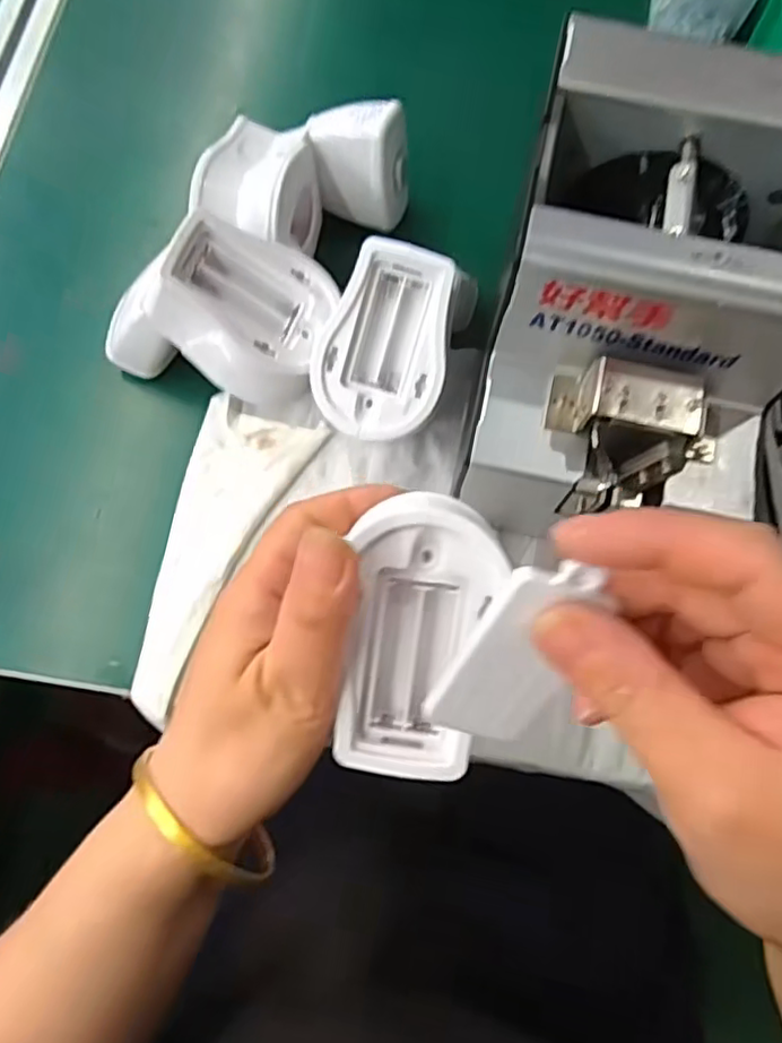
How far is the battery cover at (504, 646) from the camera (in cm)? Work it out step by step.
Opposite edges: (580, 563), (466, 734)
Real size ~ 5.7 cm
Size in pixels = sqrt((580 - 466)**2 + (734 - 563)**2) = 206 px
Focal length ~ 690 px
Depth = focal length * real size / size in pixels = 690 * 5.7 / 206 = 19.1 cm
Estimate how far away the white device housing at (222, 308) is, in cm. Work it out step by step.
Opposite edges: (113, 312), (308, 382)
Real size ~ 10.8 cm
Size in pixels = sqrt((308 - 113)**2 + (382 - 312)**2) = 207 px
Depth = focal length * real size / size in pixels = 690 * 10.8 / 207 = 36.0 cm
